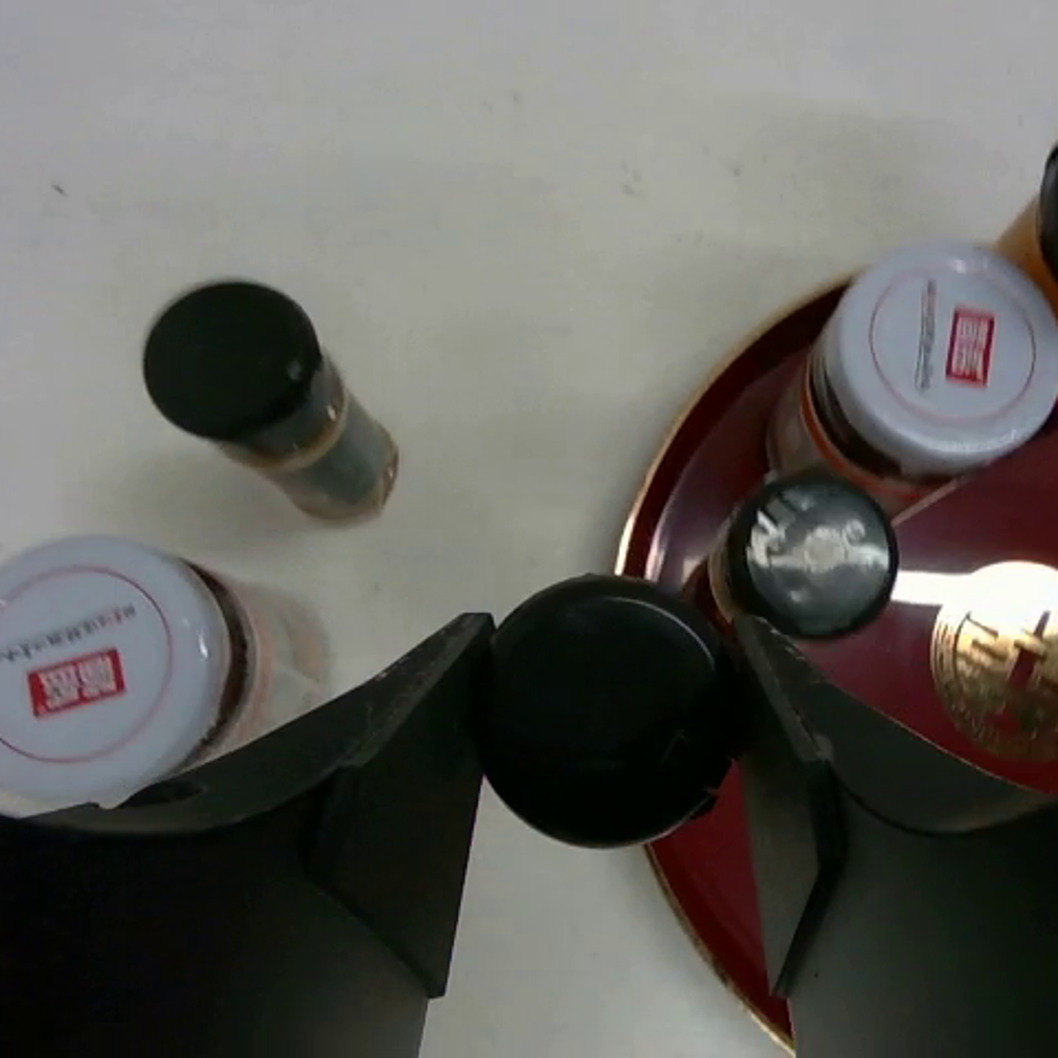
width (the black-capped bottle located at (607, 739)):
4.0 centimeters.
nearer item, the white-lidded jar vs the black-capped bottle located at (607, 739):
The black-capped bottle.
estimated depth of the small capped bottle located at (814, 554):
19.9 centimeters.
